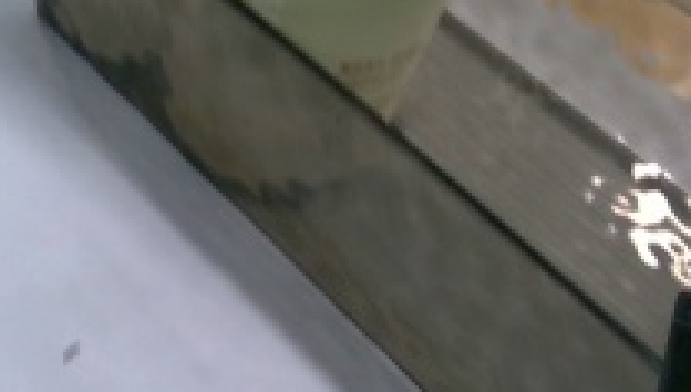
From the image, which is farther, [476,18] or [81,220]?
[476,18]

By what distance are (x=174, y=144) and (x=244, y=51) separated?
0.066 m

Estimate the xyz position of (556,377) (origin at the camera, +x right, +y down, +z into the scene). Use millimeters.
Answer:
(49, 43, 176)

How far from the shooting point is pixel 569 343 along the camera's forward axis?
0.168 meters

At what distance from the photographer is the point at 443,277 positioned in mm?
187

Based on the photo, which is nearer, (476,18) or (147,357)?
(147,357)

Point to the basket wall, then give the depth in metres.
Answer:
(393, 274), 0.200 metres

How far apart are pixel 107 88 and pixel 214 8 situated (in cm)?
8.5

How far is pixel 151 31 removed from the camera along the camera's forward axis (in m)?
0.221

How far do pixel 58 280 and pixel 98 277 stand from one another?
0.040ft

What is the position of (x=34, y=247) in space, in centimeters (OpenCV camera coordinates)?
(-9.7, 1.6, 21.5)

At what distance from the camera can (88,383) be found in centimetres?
19.4

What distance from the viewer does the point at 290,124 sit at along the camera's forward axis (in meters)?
0.197

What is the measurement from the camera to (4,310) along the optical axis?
0.656 ft

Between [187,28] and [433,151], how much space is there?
0.113 meters

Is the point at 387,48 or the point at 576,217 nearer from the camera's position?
the point at 387,48

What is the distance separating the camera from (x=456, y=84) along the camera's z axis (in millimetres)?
310

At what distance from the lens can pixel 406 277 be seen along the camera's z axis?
0.645ft
